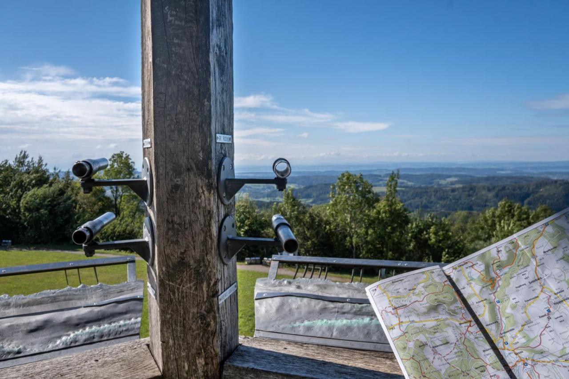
<question>Tell me how wide the metal telescope tube at (91, 229) is. Report lengths in meters. Digits only.</question>
<answer>0.05</answer>
<question>What is the direct line distance between the round metal mounting plate at (223, 236) and the metal telescope tube at (91, 229), in meters? Digits only.</question>
<answer>0.42</answer>
<question>Determine whether the metal railing at (343, 263) or the metal telescope tube at (91, 229) is closer to the camera.</question>
<answer>metal telescope tube</answer>
<question>In the real world, how long is the round metal mounting plate at (223, 236), in meters? Digits only.</question>
<answer>0.16</answer>
